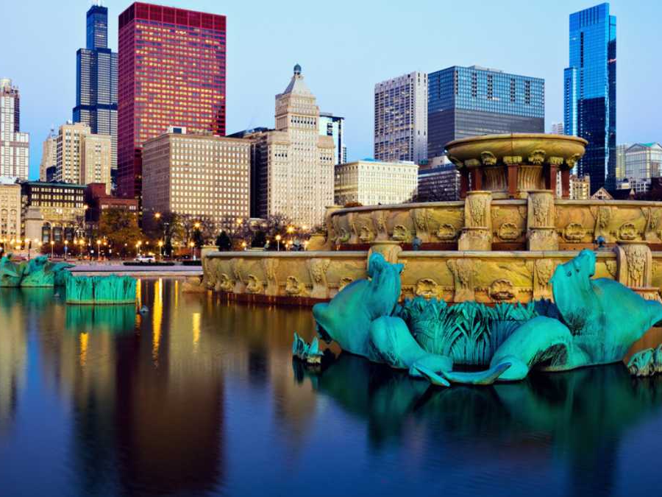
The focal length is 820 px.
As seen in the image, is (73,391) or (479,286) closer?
(73,391)

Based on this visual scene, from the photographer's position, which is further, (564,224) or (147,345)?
(564,224)

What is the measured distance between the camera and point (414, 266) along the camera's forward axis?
69.3 ft

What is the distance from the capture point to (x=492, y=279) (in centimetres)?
2066

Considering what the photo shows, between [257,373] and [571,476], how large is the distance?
6.04 meters

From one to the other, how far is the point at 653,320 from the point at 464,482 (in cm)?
748

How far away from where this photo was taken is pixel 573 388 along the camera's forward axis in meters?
11.5

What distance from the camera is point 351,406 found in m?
10.3

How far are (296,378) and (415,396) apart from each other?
218cm

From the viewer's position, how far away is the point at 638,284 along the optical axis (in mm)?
20096

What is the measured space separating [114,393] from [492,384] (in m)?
5.18

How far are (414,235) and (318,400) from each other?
15.1 metres

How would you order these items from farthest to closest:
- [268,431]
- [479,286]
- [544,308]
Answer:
[479,286] > [544,308] > [268,431]

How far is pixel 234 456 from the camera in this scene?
8.04m

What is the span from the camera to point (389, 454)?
8187mm

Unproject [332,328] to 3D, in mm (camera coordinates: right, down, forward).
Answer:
(18, 1390, 14313)

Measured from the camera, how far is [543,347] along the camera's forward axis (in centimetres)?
1216

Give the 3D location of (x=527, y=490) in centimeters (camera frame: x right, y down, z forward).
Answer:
(171, 210, 717)

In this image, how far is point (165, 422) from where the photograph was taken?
9.33 meters

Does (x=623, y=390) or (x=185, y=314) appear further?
(x=185, y=314)

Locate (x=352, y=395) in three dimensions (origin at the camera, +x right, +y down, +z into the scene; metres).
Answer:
(0.29, 1.96, 10.92)

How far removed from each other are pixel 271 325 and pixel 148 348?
4364 millimetres

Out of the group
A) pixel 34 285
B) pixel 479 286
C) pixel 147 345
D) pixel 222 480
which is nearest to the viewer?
pixel 222 480
